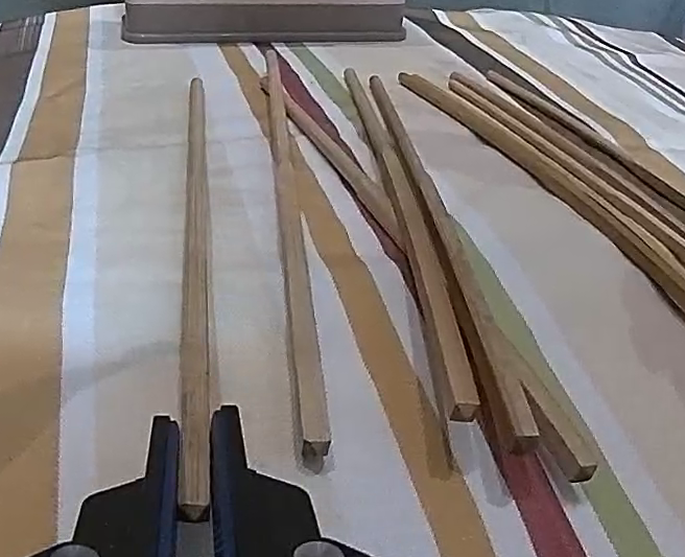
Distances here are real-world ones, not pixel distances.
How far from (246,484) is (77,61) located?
0.313 m

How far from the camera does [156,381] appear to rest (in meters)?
0.151

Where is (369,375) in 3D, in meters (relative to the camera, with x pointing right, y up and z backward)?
(0.007, -0.025, -0.164)

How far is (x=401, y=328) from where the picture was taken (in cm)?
18.0

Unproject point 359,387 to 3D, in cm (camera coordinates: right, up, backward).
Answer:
(0.5, -2.7, -16.1)

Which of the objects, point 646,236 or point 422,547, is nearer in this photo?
point 422,547

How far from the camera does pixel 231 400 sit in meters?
0.150

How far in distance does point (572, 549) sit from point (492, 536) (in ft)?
0.066

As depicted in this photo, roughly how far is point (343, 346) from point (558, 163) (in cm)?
16.0

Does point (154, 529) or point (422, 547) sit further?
point (422, 547)

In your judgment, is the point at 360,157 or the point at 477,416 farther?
the point at 360,157

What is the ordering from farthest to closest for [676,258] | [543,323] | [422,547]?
[676,258]
[543,323]
[422,547]

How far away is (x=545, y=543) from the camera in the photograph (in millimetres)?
130

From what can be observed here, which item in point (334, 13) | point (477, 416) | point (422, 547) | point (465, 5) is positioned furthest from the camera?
point (465, 5)

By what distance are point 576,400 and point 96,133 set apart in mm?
212

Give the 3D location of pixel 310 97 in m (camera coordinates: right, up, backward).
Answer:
(-0.014, 0.088, -0.306)

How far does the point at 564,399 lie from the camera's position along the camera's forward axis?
166mm

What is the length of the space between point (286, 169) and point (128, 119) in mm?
83

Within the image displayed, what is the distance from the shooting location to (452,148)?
0.278 m

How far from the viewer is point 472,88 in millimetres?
347

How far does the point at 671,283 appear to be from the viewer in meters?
0.211

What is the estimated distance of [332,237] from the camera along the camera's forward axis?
0.689ft

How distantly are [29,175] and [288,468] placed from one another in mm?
156
